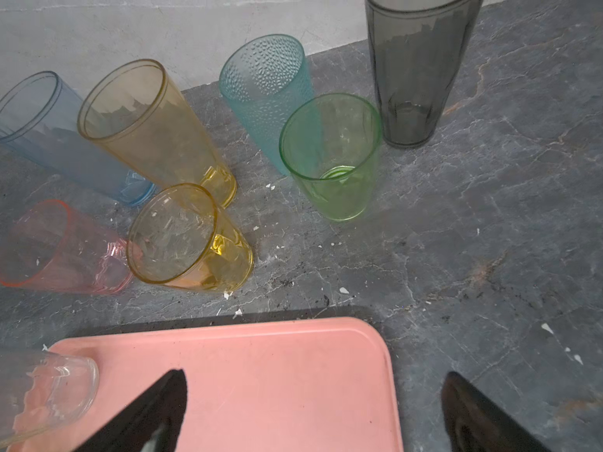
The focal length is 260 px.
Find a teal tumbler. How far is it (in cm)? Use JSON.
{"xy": [265, 68], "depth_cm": 25.8}
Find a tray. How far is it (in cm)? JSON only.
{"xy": [291, 398], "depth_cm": 22.5}
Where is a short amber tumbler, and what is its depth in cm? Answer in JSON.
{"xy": [209, 264], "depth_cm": 20.9}
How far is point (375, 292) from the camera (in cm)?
24.4
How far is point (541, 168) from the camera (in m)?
0.25
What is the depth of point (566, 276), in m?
0.21
